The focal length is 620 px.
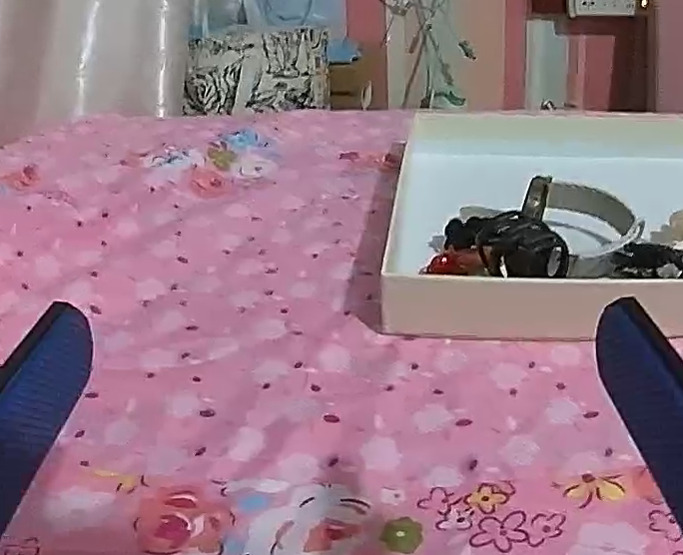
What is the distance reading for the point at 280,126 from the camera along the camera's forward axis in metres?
0.532

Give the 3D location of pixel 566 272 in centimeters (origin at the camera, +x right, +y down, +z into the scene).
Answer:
(10.6, 0.1, 28.1)

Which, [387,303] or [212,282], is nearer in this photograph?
[387,303]

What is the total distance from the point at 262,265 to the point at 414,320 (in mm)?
105

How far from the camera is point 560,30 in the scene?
112.3cm

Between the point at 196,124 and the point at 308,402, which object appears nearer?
the point at 308,402

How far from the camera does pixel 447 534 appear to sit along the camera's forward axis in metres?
0.193

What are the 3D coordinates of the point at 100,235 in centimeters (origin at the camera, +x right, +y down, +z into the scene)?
(-15.0, -2.2, 36.6)

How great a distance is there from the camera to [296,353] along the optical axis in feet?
0.928

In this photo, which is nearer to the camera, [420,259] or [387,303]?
[387,303]

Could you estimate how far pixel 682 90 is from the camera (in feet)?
3.320

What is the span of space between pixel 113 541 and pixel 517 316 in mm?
192

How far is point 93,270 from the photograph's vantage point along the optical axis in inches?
13.10

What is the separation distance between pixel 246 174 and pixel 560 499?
33.3cm

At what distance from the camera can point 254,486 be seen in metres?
0.215

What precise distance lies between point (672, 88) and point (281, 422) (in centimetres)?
108.3

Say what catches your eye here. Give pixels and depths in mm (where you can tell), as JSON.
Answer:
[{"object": "shallow white cardboard tray", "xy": [660, 303]}, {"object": "pink floral bedspread", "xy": [241, 298], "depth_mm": 321}, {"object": "silver bangle", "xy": [584, 202]}]

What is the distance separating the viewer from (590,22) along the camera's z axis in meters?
1.106
